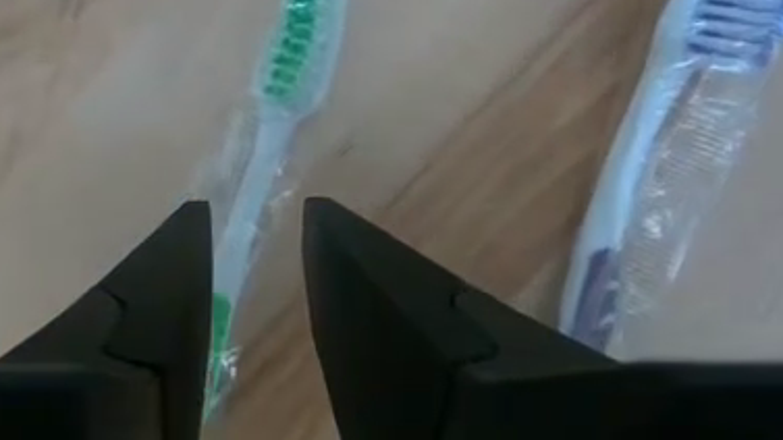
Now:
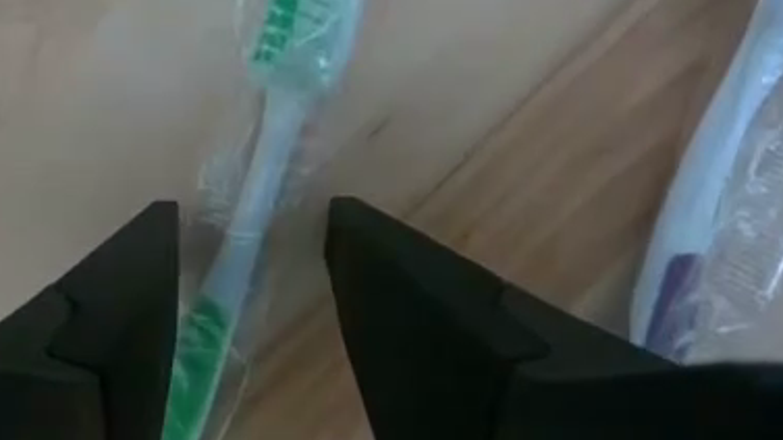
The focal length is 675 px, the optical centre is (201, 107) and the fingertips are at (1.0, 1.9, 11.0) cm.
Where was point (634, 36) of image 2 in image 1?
[557, 69]
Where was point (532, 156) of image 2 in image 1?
[479, 170]
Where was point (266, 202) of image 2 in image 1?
[255, 211]
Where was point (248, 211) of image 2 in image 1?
[240, 219]
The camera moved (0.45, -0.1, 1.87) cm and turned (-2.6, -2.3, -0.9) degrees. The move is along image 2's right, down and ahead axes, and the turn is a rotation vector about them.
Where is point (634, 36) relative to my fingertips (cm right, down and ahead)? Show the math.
Match in image 1: (557, 69)
Lens distortion: small
With the camera's turn undone = (557, 69) rotated by (2.6, 2.3, 0.9) degrees = (595, 43)
Disparity in x = 595 − 634 = -39 px
Pixels from centre = 595 − 201 = 394 px
Depth = (focal length × move right − pixels from centre × move ahead) ÷ disparity = (675 × 0.45 − 394 × 1.87) ÷ (-39) = (303.75 − 736.78) ÷ (-39) = -433.03 ÷ (-39) = 11.1 cm
Right of the camera = (x − centre x) × depth ÷ focal length = (634 − 201) × 11.1 ÷ 675 = 7.1 cm
Down from the camera = (y − centre y) × depth ÷ focal length = (36 − 107) × 11.1 ÷ 675 = -1.2 cm
From the fingertips = (right, down, depth) − fingertips = (7.1, -1.2, 11.1) − (1.0, 1.9, 11.0) = (6.1, -3.1, 0.1) cm
Would closing now pinch that exact spot? no
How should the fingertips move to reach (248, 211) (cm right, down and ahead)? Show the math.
Match in image 1: (240, 219)
Lens distortion: small
With the camera's turn undone = (240, 219) rotated by (2.6, 2.3, 0.9) degrees = (265, 189)
Disparity in y = 189 − 211 = -22 px
Pixels from centre = 189 − 107 = 82 px
Depth = (focal length × move down − pixels from centre × move ahead) ÷ disparity = (675 × (-0.1) − 82 × 1.87) ÷ (-22) = (-67.5 − 153.34) ÷ (-22) = -220.84 ÷ (-22) = 10.0 cm
Right of the camera = (x − centre x) × depth ÷ focal length = (248 − 201) × 10.0 ÷ 675 = 0.7 cm
Down from the camera = (y − centre y) × depth ÷ focal length = (211 − 107) × 10.0 ÷ 675 = 1.5 cm
From the fingertips = (right, down, depth) − fingertips = (0.7, 1.5, 10.0) − (1.0, 1.9, 11.0) = (-0.3, -0.4, -1.0) cm
Would closing now pinch that exact spot? yes
